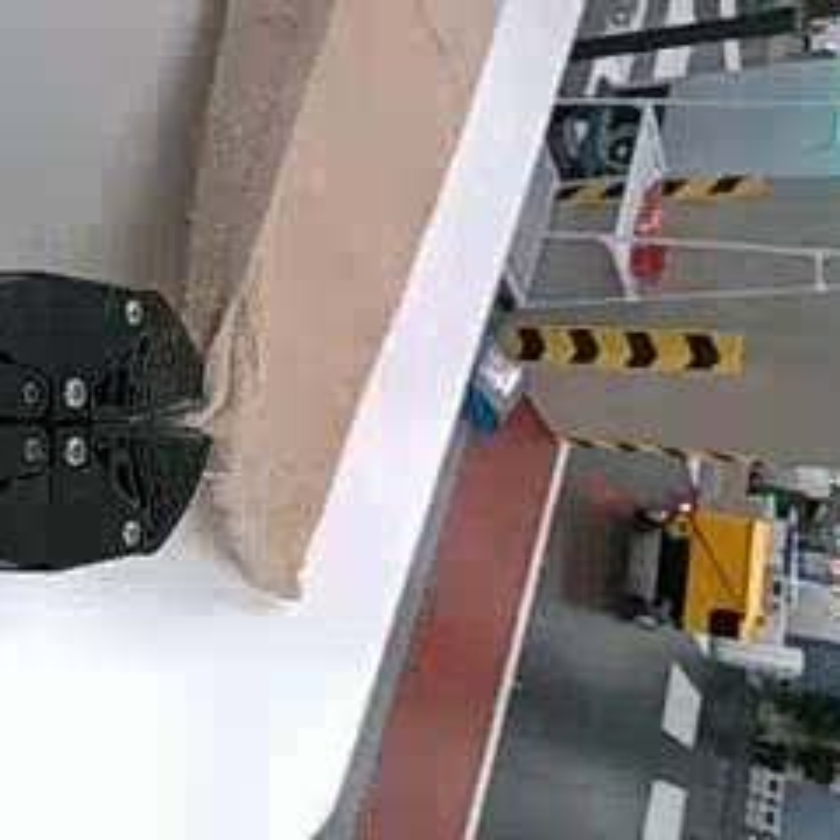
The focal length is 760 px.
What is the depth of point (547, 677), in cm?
347.9
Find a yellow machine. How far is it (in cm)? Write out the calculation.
Location: (726, 537)
Edge pixels: (721, 516), (721, 635)
Size in the image = 635 − 516 = 119 px
Real size ≈ 68.5 cm
Distance from the camera = focal length × real size ÷ size in the image = 760 × 68.5 ÷ 119 = 437.5 cm
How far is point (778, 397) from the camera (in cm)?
238.2
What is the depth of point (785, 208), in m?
2.40
